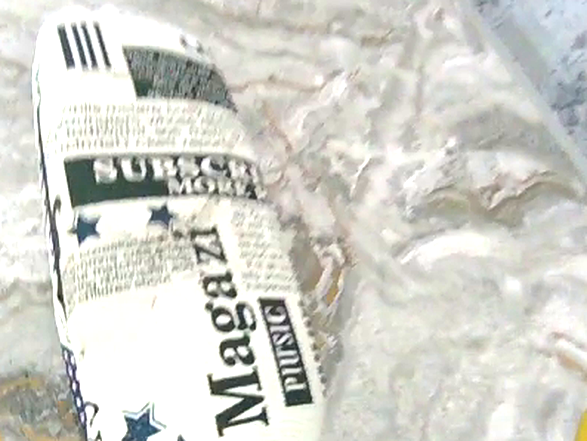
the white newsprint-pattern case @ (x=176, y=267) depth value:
13.8cm
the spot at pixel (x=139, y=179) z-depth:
15.0cm
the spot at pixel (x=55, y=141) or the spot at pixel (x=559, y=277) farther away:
The spot at pixel (x=559, y=277)
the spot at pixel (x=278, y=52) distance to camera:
25.6cm
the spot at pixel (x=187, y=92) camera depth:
17.6cm
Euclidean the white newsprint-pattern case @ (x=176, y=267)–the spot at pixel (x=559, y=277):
15.7cm
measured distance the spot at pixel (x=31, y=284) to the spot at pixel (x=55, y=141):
4.4cm
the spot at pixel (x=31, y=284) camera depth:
16.7cm
